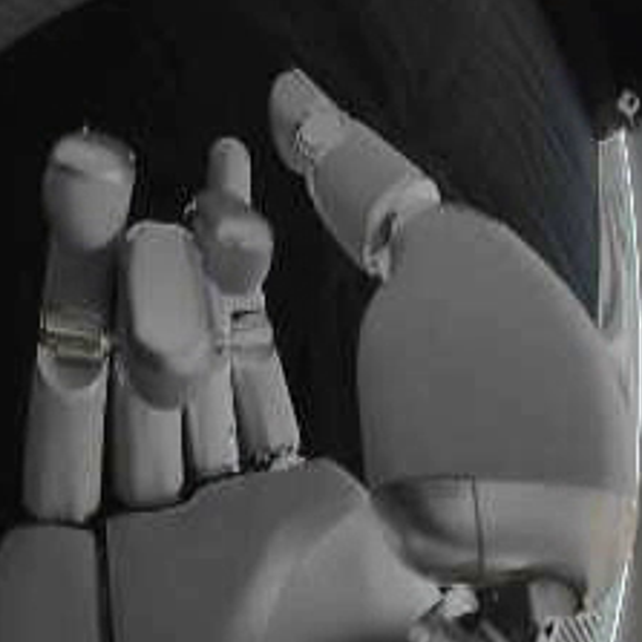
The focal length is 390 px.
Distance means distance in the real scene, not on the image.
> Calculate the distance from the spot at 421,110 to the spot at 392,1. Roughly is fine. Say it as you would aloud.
thirty-five centimetres
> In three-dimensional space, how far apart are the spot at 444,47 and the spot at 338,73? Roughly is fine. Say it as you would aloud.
sixty-two centimetres
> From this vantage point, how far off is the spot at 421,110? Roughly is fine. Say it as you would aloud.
one hundred seventeen centimetres
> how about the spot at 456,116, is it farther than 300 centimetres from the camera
no
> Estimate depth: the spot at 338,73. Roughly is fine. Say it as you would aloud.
ninety-seven centimetres
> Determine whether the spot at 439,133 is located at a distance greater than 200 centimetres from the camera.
no
